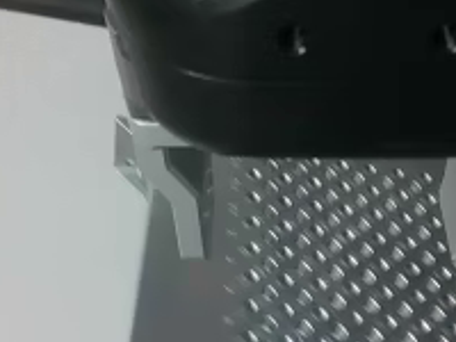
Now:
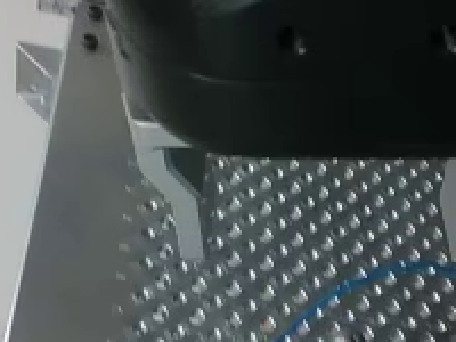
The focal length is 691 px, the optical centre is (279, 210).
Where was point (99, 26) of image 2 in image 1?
hidden
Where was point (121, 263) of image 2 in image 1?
[225, 337]
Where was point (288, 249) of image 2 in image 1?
[396, 320]
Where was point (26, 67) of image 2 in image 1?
[124, 140]
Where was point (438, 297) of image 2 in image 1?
out of view
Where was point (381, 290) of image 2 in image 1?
out of view
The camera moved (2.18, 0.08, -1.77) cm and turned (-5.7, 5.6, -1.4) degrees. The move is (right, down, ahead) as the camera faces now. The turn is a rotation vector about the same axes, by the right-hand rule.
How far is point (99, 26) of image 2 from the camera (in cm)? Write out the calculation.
Same point in image 1: hidden, so can't triangulate
Estimated depth ≈ 47.5 cm
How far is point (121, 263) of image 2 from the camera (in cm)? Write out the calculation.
Same point in image 1: (225, 337)
Lens distortion: small
Without the rotation = (225, 337) rotated by (5.7, -5.6, 1.4) degrees = (155, 266)
Shift in x = 155 - 121 = 34 px
Pixels from centre = 155 - 279 = -124 px
Depth = (focal length × move right - pixels from centre × move ahead) / shift = (691 × 2.18 - (-124) × (-1.77)) / 34 = (1506.38 - 219.48) / 34 = 1286.9 / 34 = 37.9 cm
